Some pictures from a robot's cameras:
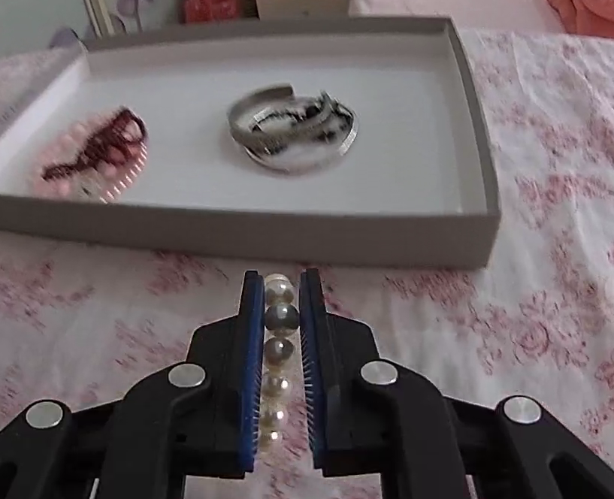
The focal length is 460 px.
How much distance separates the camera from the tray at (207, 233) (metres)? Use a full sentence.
From the viewpoint of this photo, the tray at (207, 233) is 0.202 m away.

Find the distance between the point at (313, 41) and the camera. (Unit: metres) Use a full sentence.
The point at (313, 41) has a depth from the camera of 0.331 m.

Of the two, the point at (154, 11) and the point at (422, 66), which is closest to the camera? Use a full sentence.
The nearer to the camera, of the point at (154, 11) and the point at (422, 66), is the point at (422, 66).

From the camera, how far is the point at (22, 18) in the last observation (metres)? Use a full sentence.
The point at (22, 18) in the last observation appears at a camera distance of 1.065 m.

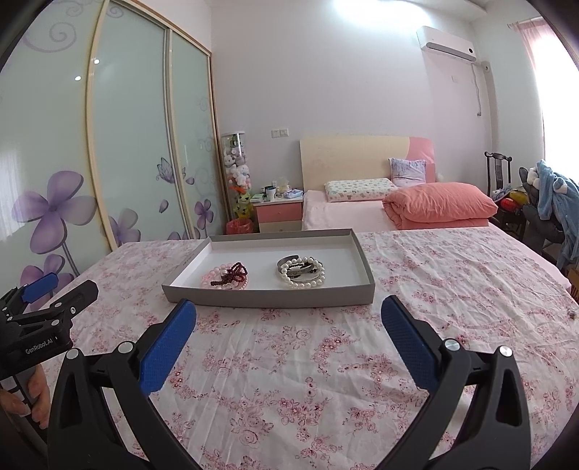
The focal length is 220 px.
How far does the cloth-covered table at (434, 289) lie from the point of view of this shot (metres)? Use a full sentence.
The photo places the cloth-covered table at (434, 289) at a depth of 0.284 m.

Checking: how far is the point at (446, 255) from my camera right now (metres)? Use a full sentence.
Seen from the camera, the point at (446, 255) lies at a depth of 0.366 m.

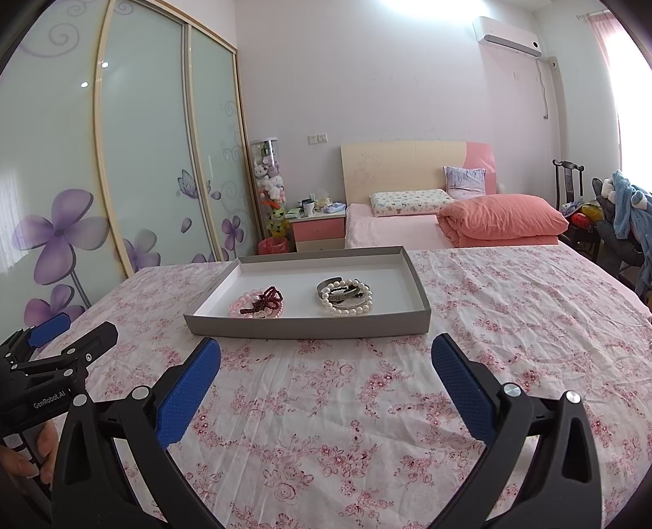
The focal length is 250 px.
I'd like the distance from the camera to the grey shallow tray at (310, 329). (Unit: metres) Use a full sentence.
Looking through the camera, the grey shallow tray at (310, 329) is about 0.289 m away.

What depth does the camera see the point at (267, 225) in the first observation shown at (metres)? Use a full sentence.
The point at (267, 225) in the first observation shown has a depth from the camera of 0.191 m.

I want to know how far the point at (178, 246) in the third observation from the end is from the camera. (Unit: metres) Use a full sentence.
From the lens, the point at (178, 246) in the third observation from the end is about 0.214 m away.

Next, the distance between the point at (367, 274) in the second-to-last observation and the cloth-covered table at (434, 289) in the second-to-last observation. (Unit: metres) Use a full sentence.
The straight-line distance between the point at (367, 274) in the second-to-last observation and the cloth-covered table at (434, 289) in the second-to-last observation is 0.114 m.

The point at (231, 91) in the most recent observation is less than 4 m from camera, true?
Yes

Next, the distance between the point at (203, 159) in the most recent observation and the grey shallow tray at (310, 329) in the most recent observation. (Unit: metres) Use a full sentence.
The estimated distance from the grey shallow tray at (310, 329) in the most recent observation to the point at (203, 159) in the most recent observation is 1.687 m.

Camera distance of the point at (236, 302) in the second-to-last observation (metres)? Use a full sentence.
The point at (236, 302) in the second-to-last observation appears at a camera distance of 0.303 m.

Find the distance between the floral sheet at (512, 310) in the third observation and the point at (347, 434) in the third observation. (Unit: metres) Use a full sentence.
The 3D distance between the floral sheet at (512, 310) in the third observation and the point at (347, 434) in the third observation comes to 0.270 m.

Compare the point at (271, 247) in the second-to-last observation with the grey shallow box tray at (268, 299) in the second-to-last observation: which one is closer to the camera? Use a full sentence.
Of the two, the point at (271, 247) in the second-to-last observation and the grey shallow box tray at (268, 299) in the second-to-last observation, the one nearest the camera is the grey shallow box tray at (268, 299) in the second-to-last observation.

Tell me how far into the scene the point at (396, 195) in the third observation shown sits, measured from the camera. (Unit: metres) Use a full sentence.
The point at (396, 195) in the third observation shown sits 1.991 m from the camera.

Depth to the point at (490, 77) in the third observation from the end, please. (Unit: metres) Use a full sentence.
In camera coordinates, the point at (490, 77) in the third observation from the end has a depth of 0.300 m.

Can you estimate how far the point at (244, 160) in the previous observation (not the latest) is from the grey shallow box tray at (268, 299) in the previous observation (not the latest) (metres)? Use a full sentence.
The actual distance between the grey shallow box tray at (268, 299) in the previous observation (not the latest) and the point at (244, 160) in the previous observation (not the latest) is close to 2.082 m.

